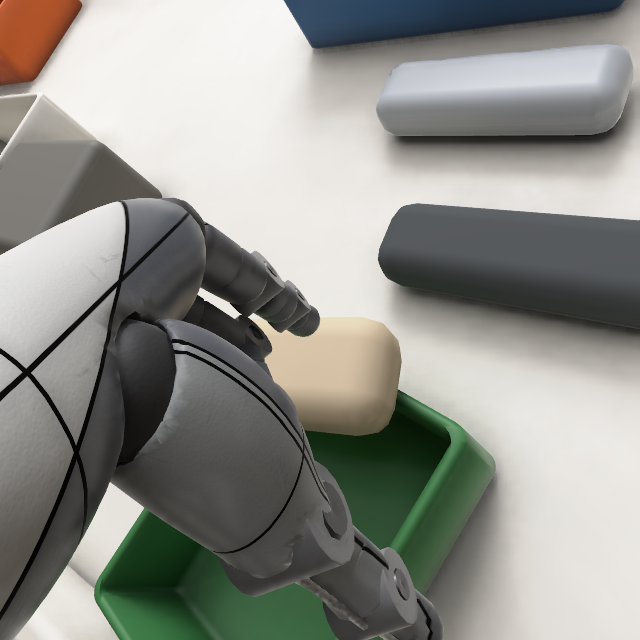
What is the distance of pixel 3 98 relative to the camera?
0.81 meters

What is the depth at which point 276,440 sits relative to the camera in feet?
0.31

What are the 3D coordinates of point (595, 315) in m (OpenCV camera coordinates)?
(0.185, -0.003, 0.353)

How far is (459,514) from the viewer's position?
13.37 inches

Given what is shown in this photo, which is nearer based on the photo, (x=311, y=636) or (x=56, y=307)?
(x=56, y=307)

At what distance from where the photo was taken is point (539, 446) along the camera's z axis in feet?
1.19

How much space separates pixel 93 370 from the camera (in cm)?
7.3

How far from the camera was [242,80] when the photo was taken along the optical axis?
73.2 cm

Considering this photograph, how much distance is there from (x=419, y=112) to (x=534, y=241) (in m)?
0.19

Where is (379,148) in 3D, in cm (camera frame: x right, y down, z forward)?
(6.2, -17.9, 55.1)

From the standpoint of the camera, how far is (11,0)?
3.457ft

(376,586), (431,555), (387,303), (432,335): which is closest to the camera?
(376,586)

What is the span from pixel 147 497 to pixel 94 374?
0.03m

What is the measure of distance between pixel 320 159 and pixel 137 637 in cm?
47.3

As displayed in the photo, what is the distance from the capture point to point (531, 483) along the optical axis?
0.35 m

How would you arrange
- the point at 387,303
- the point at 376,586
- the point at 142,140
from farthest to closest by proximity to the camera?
the point at 142,140 → the point at 387,303 → the point at 376,586

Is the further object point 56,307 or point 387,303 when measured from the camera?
point 387,303

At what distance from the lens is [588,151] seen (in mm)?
435

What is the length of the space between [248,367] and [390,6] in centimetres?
59.2

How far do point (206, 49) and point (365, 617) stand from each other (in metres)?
0.87

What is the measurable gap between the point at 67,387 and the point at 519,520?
0.35 metres

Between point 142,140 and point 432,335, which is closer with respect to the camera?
point 432,335

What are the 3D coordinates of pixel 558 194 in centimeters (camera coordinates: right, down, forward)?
(19.5, -10.3, 43.2)
